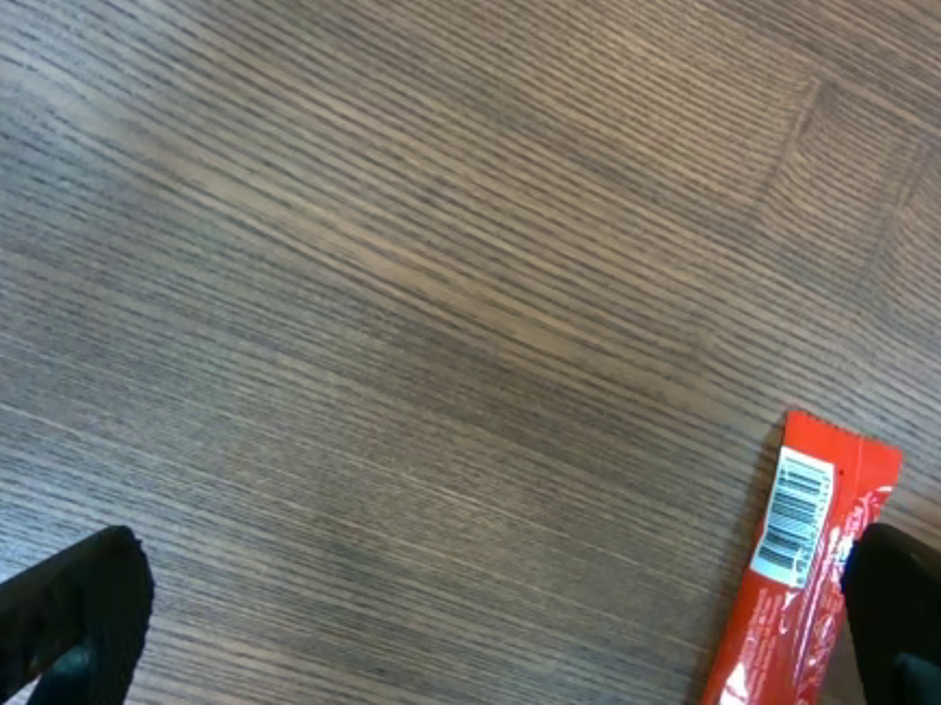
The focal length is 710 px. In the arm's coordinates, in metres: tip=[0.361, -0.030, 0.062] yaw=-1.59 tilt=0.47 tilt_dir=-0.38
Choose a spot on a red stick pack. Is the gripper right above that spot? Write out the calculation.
Red stick pack: at (838, 468)
Going straight down, the gripper lands at: (444, 451)
Error right in the image ≈ 0.102 m
Error up in the image ≈ -0.005 m
Image right, in the arm's axes = (cos(yaw), sin(yaw)) = (cos(-1.59), sin(-1.59)) = (-0.019, -1.000)
Image up, in the arm's axes = (-sin(yaw), cos(yaw)) = (1.000, -0.019)
Move = error right · image right + error up · image up = 0.102 · (-0.019, -1.000) + (-0.005) · (1.000, -0.019) = (-0.007, -0.102) m
New position = tip + move = (0.361, -0.030) + (-0.007, -0.102) = (0.354, -0.132) m
Distance to move = √((-0.007)² + (-0.102)²) = 0.102 m
Lined up (within 0.02 m)? 0.102 ≥ 0.02, so no
